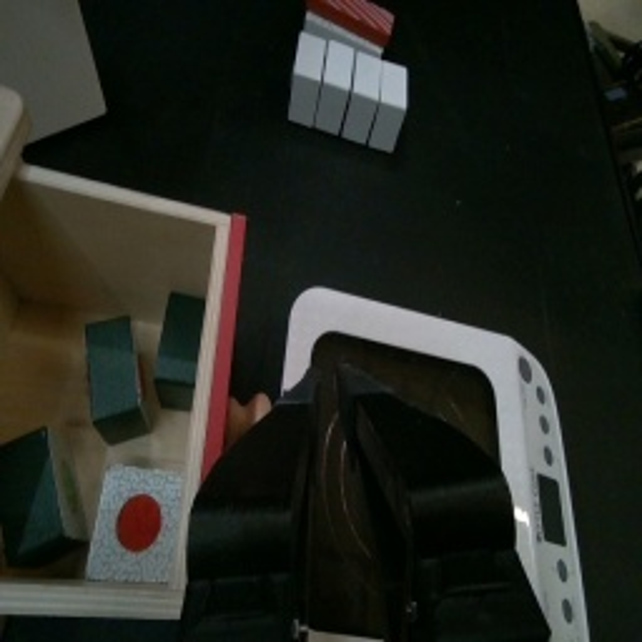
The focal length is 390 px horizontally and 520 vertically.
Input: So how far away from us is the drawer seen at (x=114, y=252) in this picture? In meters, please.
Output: 0.179
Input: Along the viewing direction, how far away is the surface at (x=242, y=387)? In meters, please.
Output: 0.239
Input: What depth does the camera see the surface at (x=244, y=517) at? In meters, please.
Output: 0.070
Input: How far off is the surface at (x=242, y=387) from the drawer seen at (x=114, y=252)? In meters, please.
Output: 0.093
